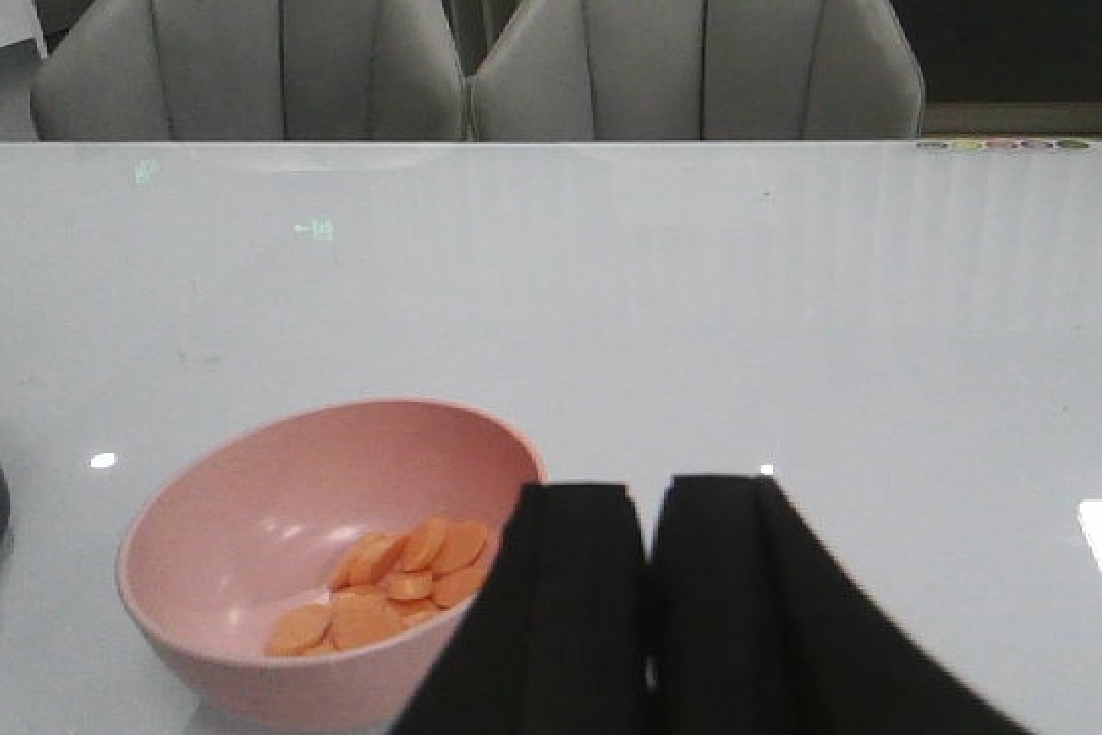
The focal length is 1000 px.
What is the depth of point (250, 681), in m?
0.28
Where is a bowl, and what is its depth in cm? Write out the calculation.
Position in the image: (240, 539)
Opposite edges: (219, 705), (393, 400)
Apparent span = sqrt((393 - 219)^2 + (705 - 400)^2) = 351 px
Real span: about 12.6 cm
Depth = focal length * real span / apparent span = 1000 * 12.6 / 351 = 35.9 cm
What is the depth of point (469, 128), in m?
1.10
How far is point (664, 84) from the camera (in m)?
1.15
